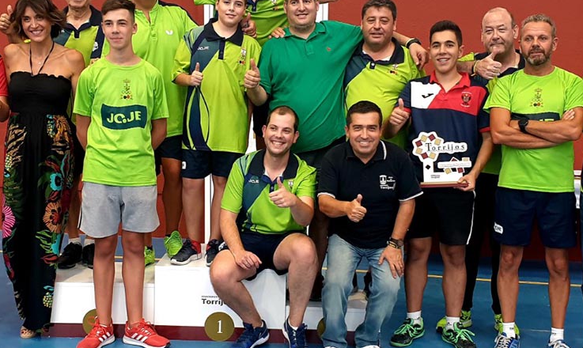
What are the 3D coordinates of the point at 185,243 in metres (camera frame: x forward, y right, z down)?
(3.81, -0.62, 0.41)

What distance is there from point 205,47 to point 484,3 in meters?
3.21

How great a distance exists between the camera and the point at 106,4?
130 inches

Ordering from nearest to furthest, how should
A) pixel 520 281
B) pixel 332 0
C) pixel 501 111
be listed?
pixel 501 111, pixel 332 0, pixel 520 281

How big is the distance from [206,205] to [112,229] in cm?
249

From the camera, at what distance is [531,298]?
4.76 metres

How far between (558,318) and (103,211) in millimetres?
2436

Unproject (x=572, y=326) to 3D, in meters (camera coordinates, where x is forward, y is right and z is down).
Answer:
(4.13, 1.69, 0.92)

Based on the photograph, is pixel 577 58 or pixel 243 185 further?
pixel 577 58

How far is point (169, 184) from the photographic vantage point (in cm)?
400

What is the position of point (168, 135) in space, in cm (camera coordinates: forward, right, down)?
(388, -73, -23)

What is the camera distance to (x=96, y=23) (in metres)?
3.94

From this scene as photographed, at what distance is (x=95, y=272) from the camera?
11.5 ft

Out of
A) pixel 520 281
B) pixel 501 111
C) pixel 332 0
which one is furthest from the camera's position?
pixel 520 281

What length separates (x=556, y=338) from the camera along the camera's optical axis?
11.7 ft

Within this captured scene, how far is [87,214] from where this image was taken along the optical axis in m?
3.40

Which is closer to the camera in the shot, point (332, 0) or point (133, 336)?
point (133, 336)

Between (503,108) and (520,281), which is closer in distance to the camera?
(503,108)

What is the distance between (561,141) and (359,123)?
99 centimetres

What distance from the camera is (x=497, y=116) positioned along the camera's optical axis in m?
3.46

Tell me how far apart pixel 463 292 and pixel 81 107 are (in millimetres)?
2331

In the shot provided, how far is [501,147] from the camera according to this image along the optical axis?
383cm

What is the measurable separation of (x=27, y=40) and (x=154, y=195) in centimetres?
123
